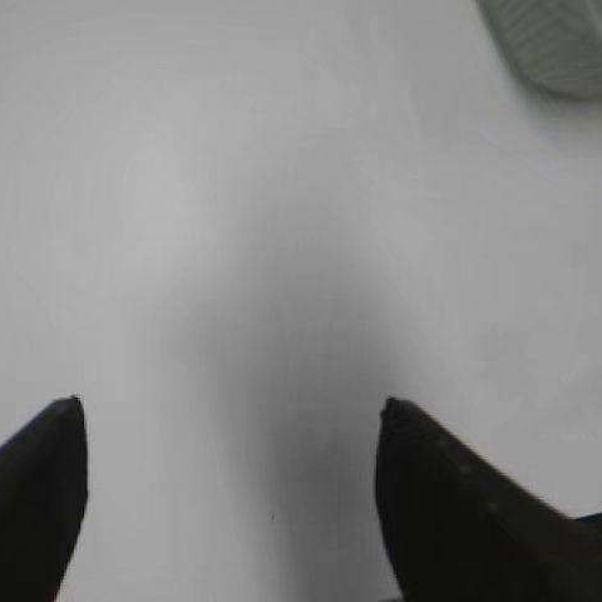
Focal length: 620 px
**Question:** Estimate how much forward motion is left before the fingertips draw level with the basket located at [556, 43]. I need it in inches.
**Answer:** 7.1

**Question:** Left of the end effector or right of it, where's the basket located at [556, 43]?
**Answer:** right

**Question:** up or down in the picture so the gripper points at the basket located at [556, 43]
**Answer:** up

